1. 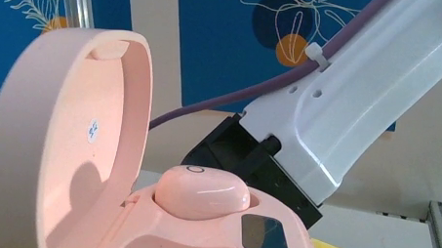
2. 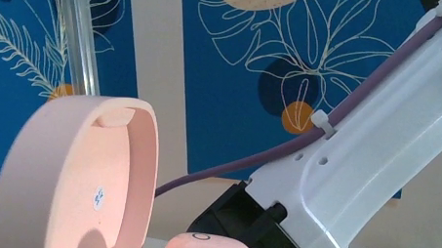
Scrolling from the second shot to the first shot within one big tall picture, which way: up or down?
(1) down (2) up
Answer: (1) down
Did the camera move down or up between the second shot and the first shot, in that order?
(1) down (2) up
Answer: (1) down
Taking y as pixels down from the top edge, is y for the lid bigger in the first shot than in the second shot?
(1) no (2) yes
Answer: (1) no
